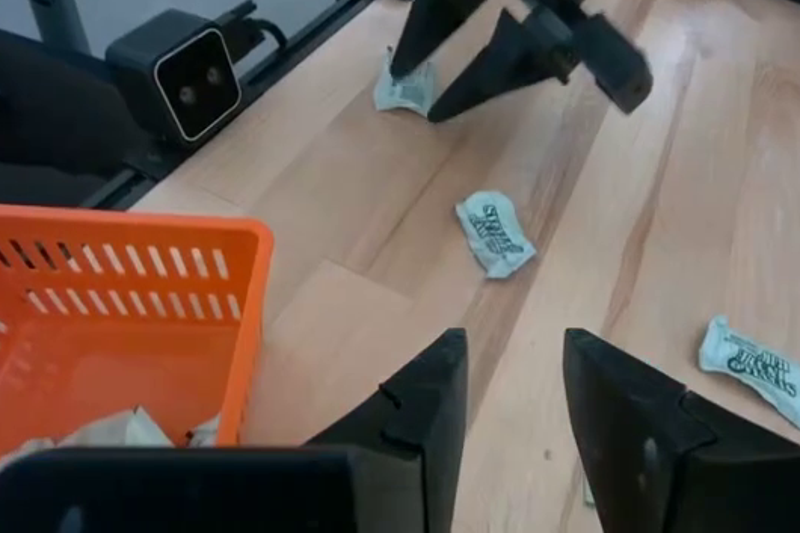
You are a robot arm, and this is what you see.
1. If the robot kept only the left half of the image, would the part of the orange basket near <123, 292> still be visible?
yes
2. Counting pixel columns from the left edge, does the orange basket near <123, 292> come after the middle column?
no
